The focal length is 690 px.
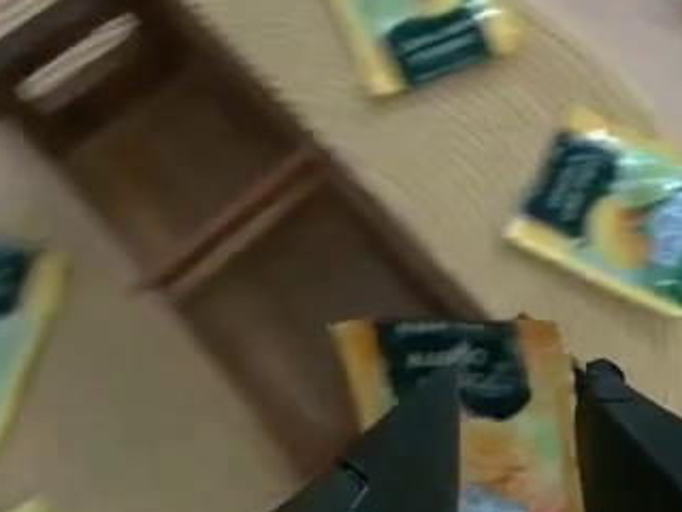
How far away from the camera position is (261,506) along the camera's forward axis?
0.249 meters

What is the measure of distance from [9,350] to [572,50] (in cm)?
24.7

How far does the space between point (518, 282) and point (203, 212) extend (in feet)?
0.401

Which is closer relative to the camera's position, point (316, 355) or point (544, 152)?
point (316, 355)

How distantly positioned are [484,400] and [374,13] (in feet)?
0.591

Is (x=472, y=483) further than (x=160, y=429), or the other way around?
(x=160, y=429)

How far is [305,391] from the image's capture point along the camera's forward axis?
0.251 m

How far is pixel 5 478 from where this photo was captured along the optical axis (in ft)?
0.854

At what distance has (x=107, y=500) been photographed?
25.5 cm

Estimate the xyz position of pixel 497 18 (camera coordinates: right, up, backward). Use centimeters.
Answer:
(6.6, 10.0, -28.8)

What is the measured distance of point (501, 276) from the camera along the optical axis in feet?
0.865

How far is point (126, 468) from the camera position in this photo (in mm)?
257

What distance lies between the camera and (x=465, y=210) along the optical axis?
27.2cm

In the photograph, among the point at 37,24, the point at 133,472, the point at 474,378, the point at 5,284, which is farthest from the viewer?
the point at 5,284

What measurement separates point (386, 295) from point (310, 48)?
0.367 ft

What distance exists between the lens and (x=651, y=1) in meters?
0.292

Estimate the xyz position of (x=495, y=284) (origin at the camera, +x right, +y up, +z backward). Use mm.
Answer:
(60, -11, -263)

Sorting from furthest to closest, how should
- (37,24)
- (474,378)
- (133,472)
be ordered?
1. (133,472)
2. (37,24)
3. (474,378)

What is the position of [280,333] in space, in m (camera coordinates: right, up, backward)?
(-0.021, -0.028, -0.257)

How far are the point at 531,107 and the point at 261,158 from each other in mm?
111

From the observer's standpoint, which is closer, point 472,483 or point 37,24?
point 472,483

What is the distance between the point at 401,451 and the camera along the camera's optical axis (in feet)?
0.250
